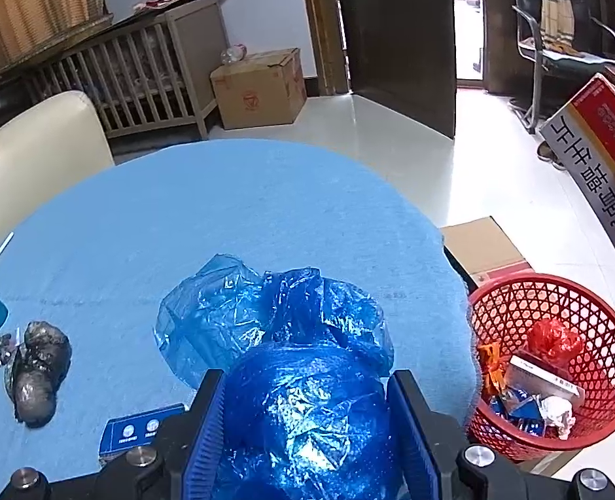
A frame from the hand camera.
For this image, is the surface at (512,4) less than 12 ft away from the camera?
Yes.
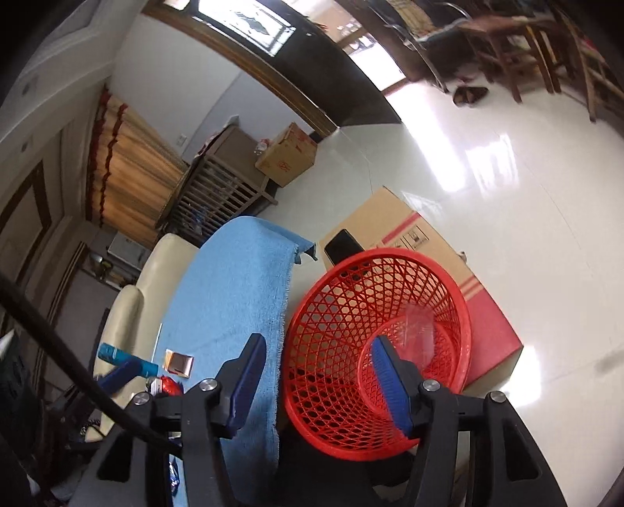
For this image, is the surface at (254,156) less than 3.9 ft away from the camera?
No.
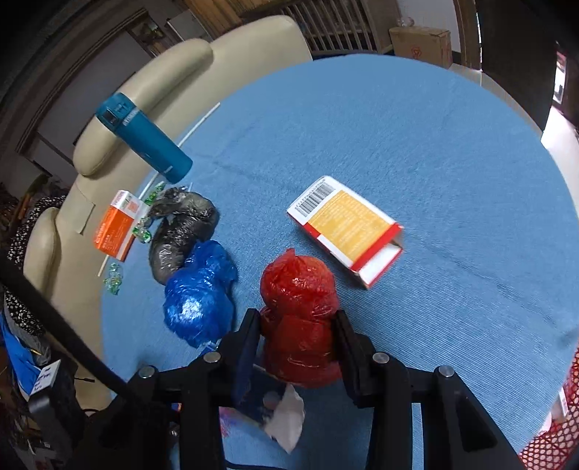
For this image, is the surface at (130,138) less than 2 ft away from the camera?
Yes.
